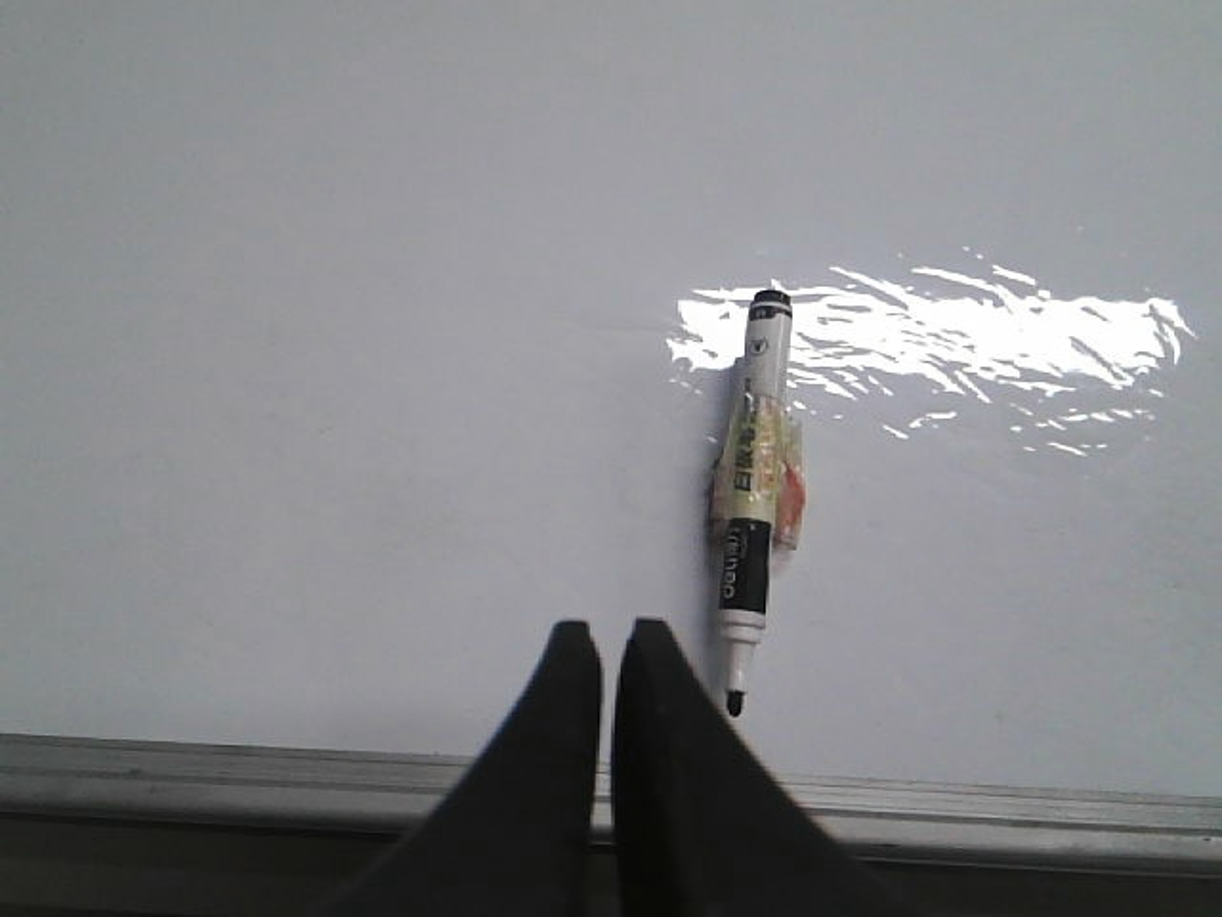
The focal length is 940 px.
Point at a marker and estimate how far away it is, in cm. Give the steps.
Position in the image: (753, 467)
Edge pixels: (725, 500), (776, 504)
Apparent span = √((776 - 725)² + (504 - 500)²) = 51 px
Real span ≈ 1.6 cm
Depth = focal length × real span / apparent span = 940 × 1.6 / 51 = 29.5 cm
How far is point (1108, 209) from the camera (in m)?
0.365
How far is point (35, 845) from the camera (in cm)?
26.9
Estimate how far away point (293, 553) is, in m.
0.304
